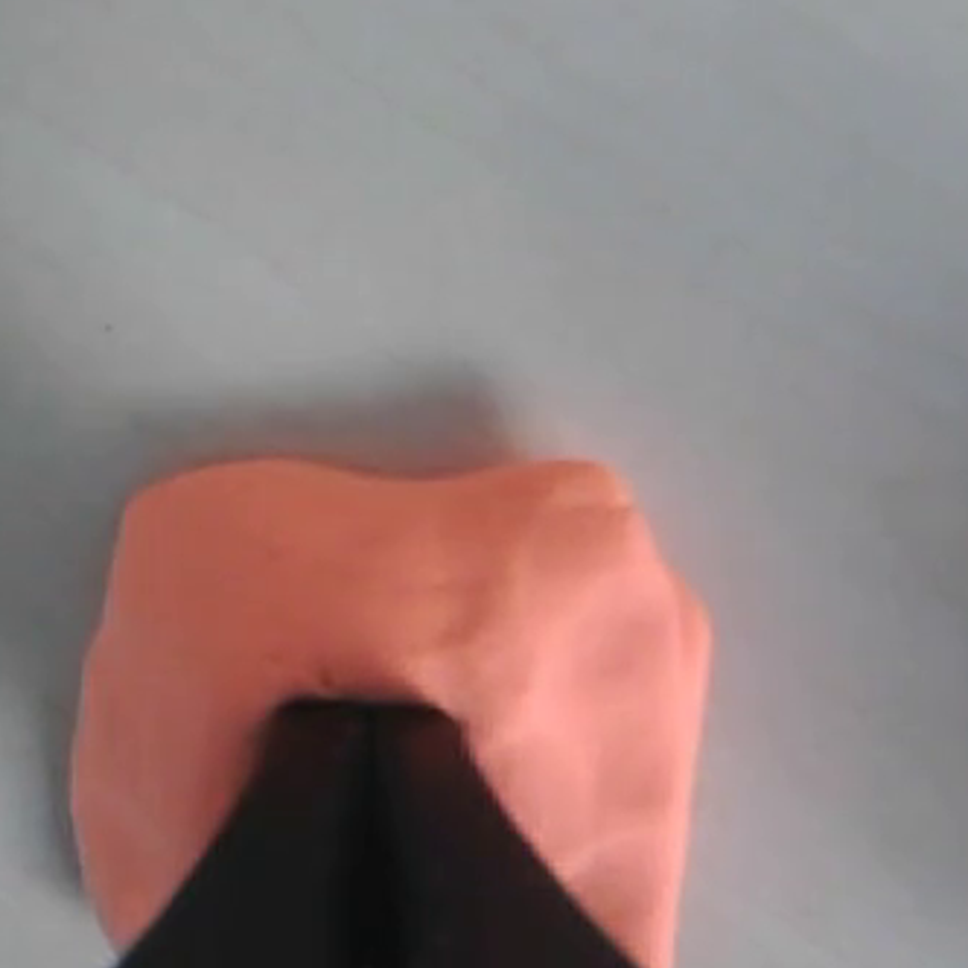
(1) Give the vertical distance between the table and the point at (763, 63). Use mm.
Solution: Measured up from the table, the point at (763, 63) is at 0 mm.
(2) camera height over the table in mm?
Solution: The lens's height over the table is 113 mm.
